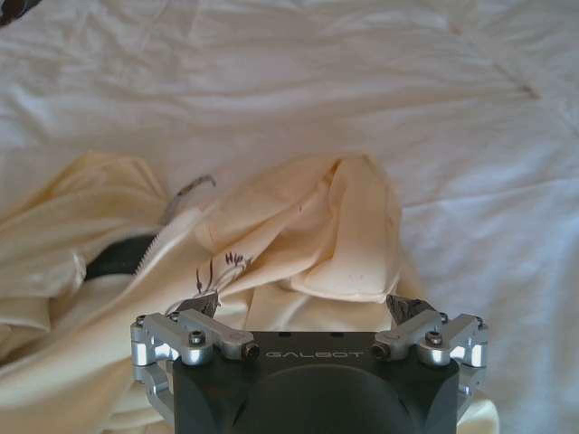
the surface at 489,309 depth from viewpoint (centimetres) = 27.1
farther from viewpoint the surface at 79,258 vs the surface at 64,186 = surface at 64,186
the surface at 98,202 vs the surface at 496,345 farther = surface at 98,202
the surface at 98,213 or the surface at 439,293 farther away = surface at 98,213
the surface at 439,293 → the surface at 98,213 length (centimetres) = 31.4
